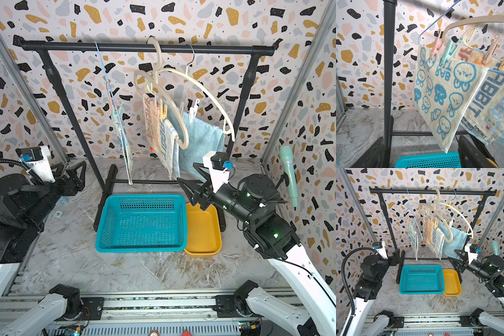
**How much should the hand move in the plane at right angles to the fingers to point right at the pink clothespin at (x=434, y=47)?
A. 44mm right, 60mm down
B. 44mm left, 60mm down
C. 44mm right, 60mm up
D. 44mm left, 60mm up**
C.

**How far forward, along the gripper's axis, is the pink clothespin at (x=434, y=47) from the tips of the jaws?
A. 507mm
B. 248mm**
B.

